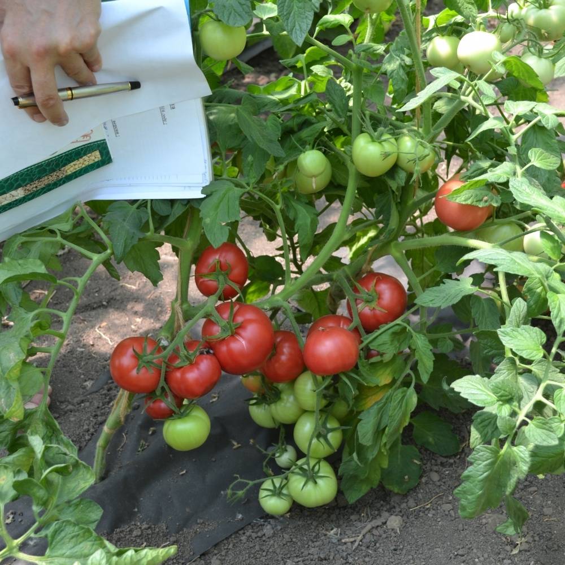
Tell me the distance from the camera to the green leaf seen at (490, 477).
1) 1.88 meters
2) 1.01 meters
2
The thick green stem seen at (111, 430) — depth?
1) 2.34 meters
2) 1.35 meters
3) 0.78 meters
2
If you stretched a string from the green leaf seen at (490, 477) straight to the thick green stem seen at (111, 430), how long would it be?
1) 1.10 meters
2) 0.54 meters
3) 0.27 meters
2
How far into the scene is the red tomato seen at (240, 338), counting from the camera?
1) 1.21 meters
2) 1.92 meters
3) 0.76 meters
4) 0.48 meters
1
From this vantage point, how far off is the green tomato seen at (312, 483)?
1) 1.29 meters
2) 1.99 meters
1
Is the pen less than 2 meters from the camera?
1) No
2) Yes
2
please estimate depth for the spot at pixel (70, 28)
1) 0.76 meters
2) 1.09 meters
2
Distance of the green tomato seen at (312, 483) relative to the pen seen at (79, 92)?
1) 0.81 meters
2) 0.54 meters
2
